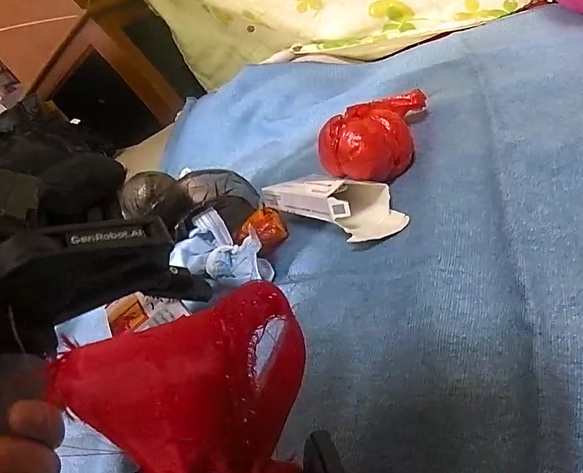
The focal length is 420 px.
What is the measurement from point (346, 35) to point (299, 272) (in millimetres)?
635

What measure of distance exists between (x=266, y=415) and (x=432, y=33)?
27.80 inches

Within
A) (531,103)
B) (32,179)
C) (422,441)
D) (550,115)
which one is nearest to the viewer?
(422,441)

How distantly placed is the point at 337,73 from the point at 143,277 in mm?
529

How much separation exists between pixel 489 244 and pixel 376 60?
59.2 centimetres

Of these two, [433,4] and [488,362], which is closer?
[488,362]

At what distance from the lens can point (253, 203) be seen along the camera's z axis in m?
0.304

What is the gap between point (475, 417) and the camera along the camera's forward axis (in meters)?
0.120

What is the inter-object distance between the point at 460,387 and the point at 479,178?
133mm

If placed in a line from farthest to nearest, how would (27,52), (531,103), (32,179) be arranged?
(27,52), (531,103), (32,179)

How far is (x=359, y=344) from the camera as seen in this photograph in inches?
6.98

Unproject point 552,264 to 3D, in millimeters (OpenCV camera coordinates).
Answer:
(107, 5, 149)

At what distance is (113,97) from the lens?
1.010m

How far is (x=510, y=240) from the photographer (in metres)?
0.172

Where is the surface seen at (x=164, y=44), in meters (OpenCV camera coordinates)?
(-0.321, -0.545, 1.033)

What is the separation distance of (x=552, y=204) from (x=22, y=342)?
9.83 inches

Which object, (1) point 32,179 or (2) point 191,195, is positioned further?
(2) point 191,195

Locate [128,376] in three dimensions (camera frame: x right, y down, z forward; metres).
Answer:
(-0.039, 0.033, 0.091)

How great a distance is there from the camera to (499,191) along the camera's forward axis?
0.666 feet

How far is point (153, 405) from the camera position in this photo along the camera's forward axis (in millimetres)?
88

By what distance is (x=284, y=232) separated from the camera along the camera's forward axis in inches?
11.66

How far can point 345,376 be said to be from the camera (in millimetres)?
167
